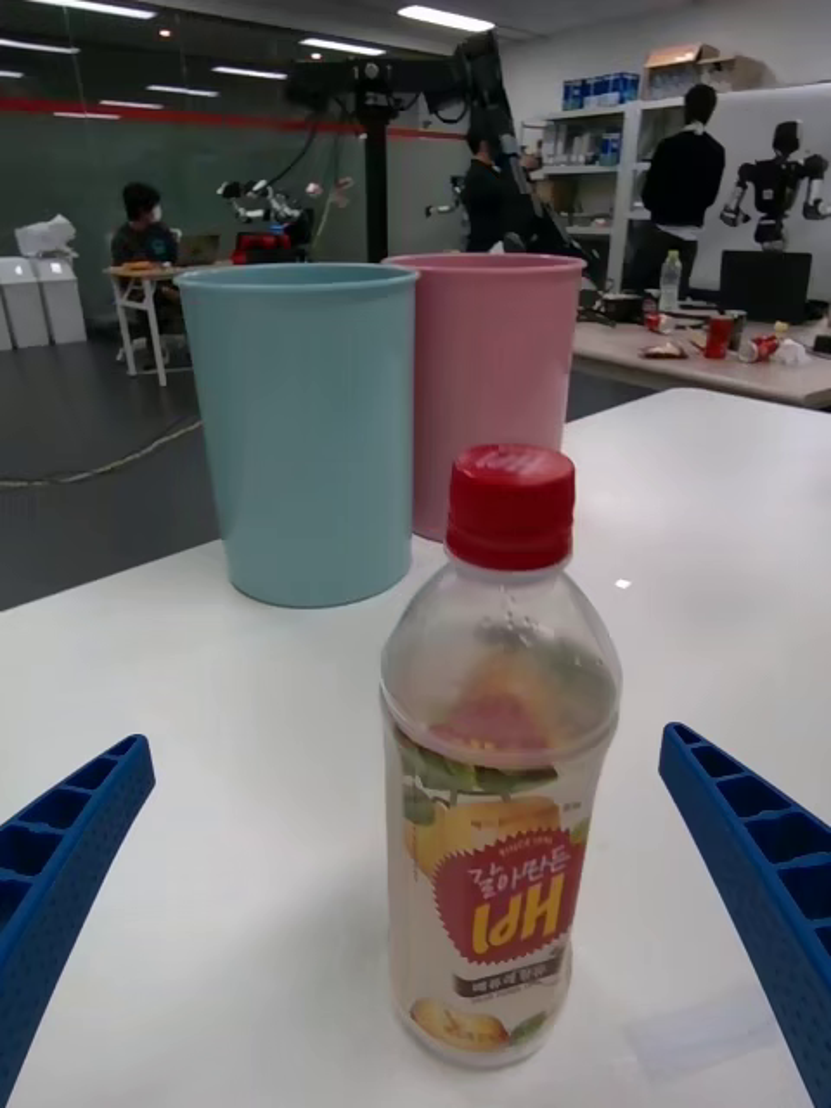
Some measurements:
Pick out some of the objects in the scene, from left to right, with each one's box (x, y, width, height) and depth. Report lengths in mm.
1. white trash bin: [31, 258, 56, 87], 5649 mm
2. laptop: [177, 234, 43, 33], 4741 mm
3. teal plastic bin: [178, 263, 239, 345], 416 mm
4. plastic bottle: [381, 445, 239, 621], 166 mm
5. pink plastic bin: [388, 254, 195, 286], 497 mm
6. white shelf: [531, 164, 87, 16], 7377 mm
7. white shelf: [545, 104, 80, 19], 6886 mm
8. white shelf: [641, 97, 43, 14], 6393 mm
9. cardboard box: [641, 43, 77, 57], 6267 mm
10. plastic bottle: [660, 249, 22, 63], 2442 mm
11. cardboard box: [698, 54, 71, 38], 5871 mm
12. red can: [705, 315, 29, 45], 1667 mm
13. laptop: [718, 249, 94, 75], 2156 mm
14. humanoid robot: [720, 121, 111, 130], 4496 mm
15. red can: [739, 334, 42, 30], 1668 mm

